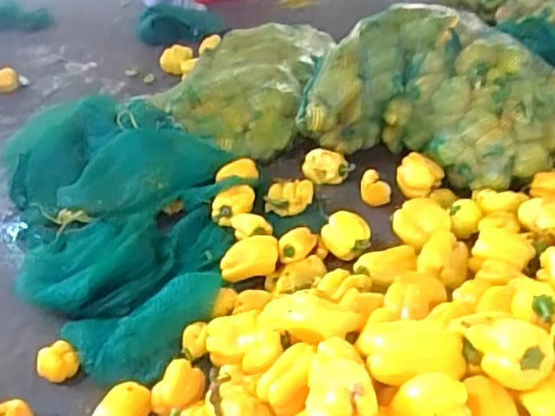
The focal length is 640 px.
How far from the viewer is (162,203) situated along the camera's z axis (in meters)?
1.457

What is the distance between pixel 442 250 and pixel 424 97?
401mm

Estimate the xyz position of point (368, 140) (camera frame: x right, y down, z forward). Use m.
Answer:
(0.225, -0.165, 1.565)

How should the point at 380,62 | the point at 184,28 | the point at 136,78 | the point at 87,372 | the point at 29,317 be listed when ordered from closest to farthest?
the point at 87,372
the point at 29,317
the point at 380,62
the point at 136,78
the point at 184,28

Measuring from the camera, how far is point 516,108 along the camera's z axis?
4.298ft

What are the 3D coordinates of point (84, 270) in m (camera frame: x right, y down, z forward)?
(-0.364, 0.117, 1.227)

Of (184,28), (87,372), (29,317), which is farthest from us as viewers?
(184,28)

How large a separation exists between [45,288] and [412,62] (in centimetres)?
90.0

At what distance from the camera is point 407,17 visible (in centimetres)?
147.5

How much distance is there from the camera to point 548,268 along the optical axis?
1.044m

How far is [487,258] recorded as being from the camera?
3.757 feet

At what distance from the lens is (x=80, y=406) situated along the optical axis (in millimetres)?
1027

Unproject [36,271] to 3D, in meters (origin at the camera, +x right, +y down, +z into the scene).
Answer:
(-0.481, 0.127, 1.304)

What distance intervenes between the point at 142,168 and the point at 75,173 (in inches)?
11.10

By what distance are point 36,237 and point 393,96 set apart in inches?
33.86

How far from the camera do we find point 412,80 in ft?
4.622

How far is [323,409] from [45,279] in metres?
0.757

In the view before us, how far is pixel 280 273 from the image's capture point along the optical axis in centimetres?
119.9

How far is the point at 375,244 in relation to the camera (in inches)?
50.51

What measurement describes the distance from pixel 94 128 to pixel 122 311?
0.610m

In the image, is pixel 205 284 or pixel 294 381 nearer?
pixel 294 381

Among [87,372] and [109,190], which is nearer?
[87,372]

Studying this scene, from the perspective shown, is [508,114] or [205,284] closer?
[205,284]
